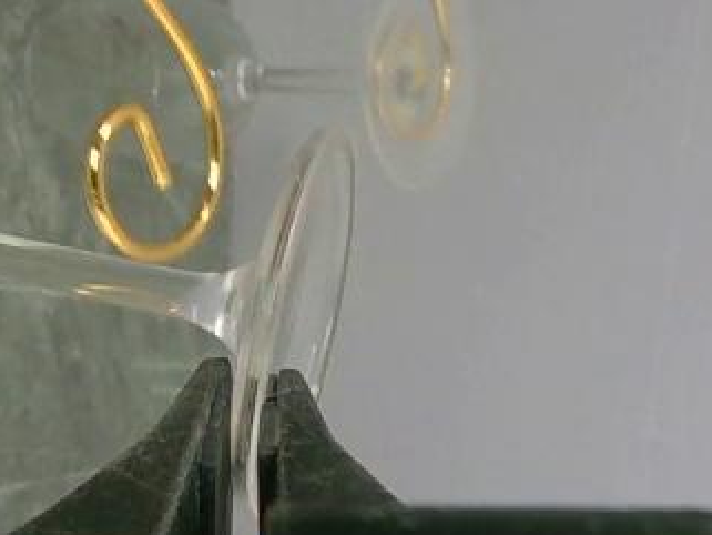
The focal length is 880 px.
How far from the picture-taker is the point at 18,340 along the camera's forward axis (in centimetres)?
47.9

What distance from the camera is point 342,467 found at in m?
0.096

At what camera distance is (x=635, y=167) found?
0.438m

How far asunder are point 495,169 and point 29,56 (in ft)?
0.850

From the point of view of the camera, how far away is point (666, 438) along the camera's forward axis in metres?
0.448

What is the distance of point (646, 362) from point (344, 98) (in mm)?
230

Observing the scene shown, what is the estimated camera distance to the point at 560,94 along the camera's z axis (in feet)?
1.489

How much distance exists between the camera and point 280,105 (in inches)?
22.21

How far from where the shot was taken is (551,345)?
47.9 cm

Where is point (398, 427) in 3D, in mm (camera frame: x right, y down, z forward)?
(25, 100, 549)

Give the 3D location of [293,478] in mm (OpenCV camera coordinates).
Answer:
(-7, 22, 91)

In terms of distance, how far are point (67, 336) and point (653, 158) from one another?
33.6cm

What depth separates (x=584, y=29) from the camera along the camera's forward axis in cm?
44.2

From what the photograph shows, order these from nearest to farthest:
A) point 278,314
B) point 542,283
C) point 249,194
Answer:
point 278,314 → point 542,283 → point 249,194

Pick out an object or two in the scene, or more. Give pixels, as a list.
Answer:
- clear wine glass (307, 263)

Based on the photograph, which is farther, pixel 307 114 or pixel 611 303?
pixel 307 114

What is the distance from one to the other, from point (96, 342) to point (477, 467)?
0.241 m

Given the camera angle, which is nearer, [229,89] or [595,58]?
[229,89]
